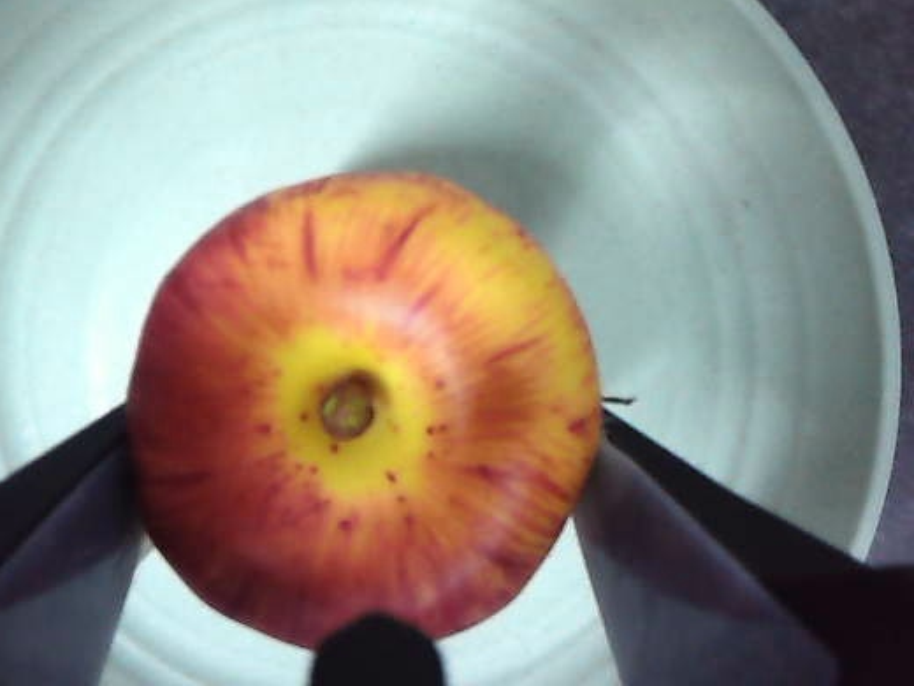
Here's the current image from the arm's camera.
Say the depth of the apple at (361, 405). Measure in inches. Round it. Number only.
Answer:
4
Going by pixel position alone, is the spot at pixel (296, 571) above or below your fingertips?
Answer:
below
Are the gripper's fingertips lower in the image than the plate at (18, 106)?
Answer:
yes
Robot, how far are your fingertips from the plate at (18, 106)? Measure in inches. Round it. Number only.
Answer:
4
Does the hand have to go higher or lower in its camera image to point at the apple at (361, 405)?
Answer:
up
